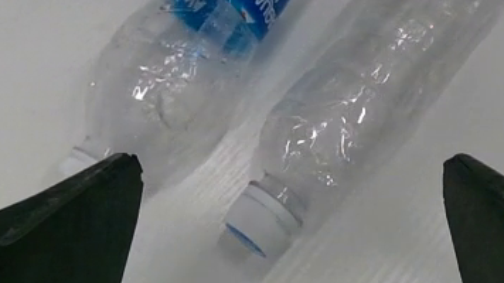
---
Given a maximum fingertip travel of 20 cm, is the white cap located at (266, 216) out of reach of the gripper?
No

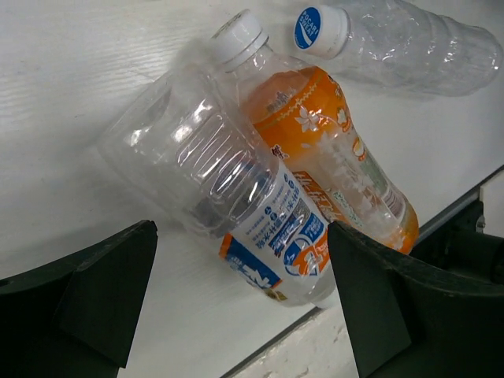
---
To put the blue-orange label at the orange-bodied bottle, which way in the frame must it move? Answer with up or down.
Up

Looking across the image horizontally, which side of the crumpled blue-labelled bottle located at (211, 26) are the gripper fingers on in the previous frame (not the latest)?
Right

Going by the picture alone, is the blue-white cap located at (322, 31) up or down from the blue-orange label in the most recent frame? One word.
Up

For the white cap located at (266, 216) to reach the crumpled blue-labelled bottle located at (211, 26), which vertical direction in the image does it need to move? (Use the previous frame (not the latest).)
Up

